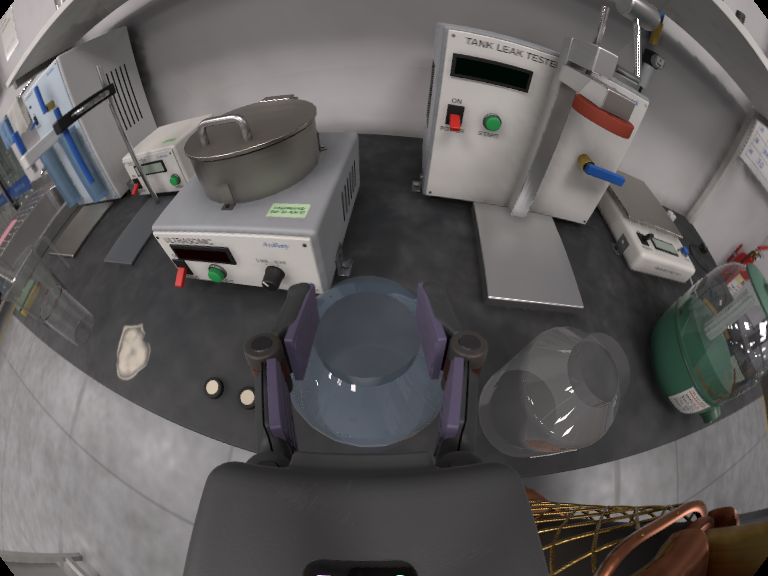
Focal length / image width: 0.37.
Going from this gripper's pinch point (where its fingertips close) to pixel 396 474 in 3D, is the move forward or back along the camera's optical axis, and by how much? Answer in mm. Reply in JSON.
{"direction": "back", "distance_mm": 86}

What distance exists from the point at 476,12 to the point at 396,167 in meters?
0.405

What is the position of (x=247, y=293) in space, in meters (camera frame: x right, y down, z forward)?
(-0.189, 0.008, 0.361)

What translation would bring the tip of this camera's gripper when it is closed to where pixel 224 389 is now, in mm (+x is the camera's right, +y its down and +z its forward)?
(-180, 106, 147)

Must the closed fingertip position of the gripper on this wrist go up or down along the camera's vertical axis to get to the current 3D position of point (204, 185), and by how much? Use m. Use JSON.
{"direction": "up", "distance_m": 0.136}

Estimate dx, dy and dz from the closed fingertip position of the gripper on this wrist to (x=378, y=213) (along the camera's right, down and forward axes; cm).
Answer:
(-0.1, -13.7, 32.2)

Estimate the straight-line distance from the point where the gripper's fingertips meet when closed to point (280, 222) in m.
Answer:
0.183

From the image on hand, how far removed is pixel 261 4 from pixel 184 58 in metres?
0.271

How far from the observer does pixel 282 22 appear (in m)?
0.403

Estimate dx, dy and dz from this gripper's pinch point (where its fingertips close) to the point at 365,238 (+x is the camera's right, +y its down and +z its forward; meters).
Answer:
(-0.020, -0.089, 0.288)

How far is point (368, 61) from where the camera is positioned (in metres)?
0.491

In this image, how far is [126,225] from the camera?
45.2 centimetres

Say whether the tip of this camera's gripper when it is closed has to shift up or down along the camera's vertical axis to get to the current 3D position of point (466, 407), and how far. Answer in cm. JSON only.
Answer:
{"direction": "down", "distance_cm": 2.2}

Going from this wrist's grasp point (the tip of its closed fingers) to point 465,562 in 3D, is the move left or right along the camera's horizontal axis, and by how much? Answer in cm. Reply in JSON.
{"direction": "right", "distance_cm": 2.2}

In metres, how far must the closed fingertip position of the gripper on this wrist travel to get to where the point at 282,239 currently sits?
0.172

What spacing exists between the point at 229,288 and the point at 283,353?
1.053ft

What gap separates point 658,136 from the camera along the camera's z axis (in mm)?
444

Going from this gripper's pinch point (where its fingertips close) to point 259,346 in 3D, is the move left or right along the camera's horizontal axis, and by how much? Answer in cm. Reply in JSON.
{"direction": "left", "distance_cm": 3.7}

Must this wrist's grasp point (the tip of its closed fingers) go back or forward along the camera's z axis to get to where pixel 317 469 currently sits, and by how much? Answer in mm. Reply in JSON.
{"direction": "back", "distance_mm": 85}

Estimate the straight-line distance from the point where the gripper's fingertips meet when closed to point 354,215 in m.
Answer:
0.347
